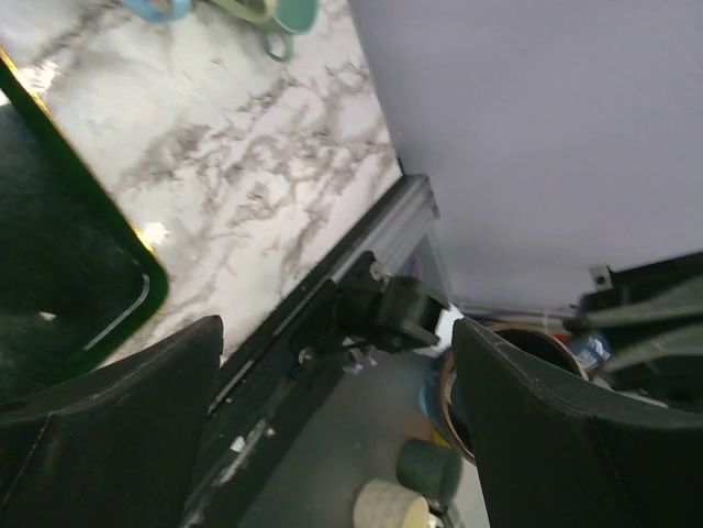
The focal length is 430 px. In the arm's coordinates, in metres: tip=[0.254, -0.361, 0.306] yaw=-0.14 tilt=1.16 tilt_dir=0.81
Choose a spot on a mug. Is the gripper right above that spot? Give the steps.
Mug: pixel (293, 17)
Going straight down, the gripper lands at: (47, 288)
Offset right in the image ~ 0.215 m
Offset up in the image ~ 0.279 m
Image right, in the arm's axes = (cos(yaw), sin(yaw)) = (cos(-0.14), sin(-0.14)) = (0.990, -0.140)
Image up, in the arm's axes = (-sin(yaw), cos(yaw)) = (0.140, 0.990)
Move = offset right * image right + offset up * image up = 0.215 * (0.990, -0.140) + 0.279 * (0.140, 0.990) = (0.252, 0.246) m
Goal = tip + move = (0.254, -0.361) + (0.252, 0.246) = (0.506, -0.115) m
Length of the move = sqrt(0.252**2 + 0.246**2) = 0.352 m
Lined up (within 0.02 m)? 0.352 >= 0.02, so no
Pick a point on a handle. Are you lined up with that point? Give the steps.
Handle: pixel (257, 17)
Going straight down, the gripper lands at: (47, 288)
Offset right in the image ~ 0.150 m
Offset up in the image ~ 0.243 m
Image right, in the arm's axes = (cos(yaw), sin(yaw)) = (cos(-0.14), sin(-0.14)) = (0.990, -0.140)
Image up, in the arm's axes = (-sin(yaw), cos(yaw)) = (0.140, 0.990)
Move = offset right * image right + offset up * image up = 0.150 * (0.990, -0.140) + 0.243 * (0.140, 0.990) = (0.183, 0.220) m
Goal = tip + move = (0.254, -0.361) + (0.183, 0.220) = (0.437, -0.141) m
Length of the move = sqrt(0.183**2 + 0.220**2) = 0.286 m
Lined up (within 0.02 m)? 0.286 >= 0.02, so no
